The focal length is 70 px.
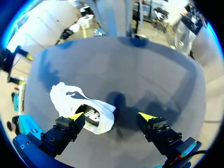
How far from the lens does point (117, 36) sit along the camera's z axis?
32.0cm

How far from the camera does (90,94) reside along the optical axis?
270mm

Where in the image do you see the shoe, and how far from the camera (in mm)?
[70, 99], 182 mm

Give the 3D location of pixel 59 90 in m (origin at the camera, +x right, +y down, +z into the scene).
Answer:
(-0.184, 0.016, 0.213)

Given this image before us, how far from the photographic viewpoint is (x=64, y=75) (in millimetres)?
309

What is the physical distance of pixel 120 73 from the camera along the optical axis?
0.892ft

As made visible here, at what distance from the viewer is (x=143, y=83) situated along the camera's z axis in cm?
25.3

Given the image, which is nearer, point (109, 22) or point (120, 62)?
point (120, 62)

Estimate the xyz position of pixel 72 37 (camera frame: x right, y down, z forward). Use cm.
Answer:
(-109.9, -135.5, 154.1)

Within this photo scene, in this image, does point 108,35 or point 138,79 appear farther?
point 108,35

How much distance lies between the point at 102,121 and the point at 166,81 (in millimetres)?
276

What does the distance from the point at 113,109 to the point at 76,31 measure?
2377 mm

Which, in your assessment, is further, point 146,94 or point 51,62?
point 51,62

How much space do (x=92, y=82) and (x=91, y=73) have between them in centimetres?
3.9

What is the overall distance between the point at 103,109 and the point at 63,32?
2.481 meters

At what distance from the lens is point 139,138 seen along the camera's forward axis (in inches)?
8.14

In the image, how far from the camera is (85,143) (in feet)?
0.740

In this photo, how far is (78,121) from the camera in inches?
3.26
